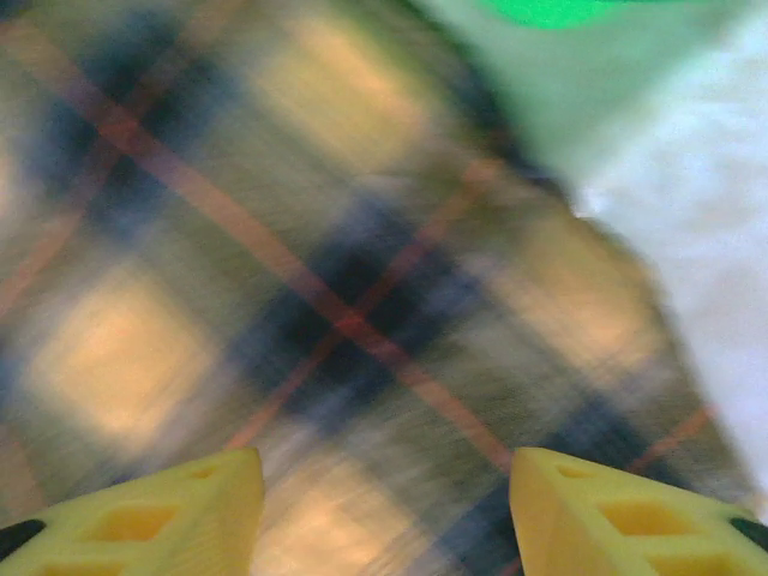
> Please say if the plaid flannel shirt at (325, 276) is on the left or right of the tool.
Left
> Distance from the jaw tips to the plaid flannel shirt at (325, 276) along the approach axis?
0.082 meters
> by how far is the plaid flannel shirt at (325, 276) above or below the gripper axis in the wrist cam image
Up: 0.006 meters
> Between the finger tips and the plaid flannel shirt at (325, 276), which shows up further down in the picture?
The finger tips
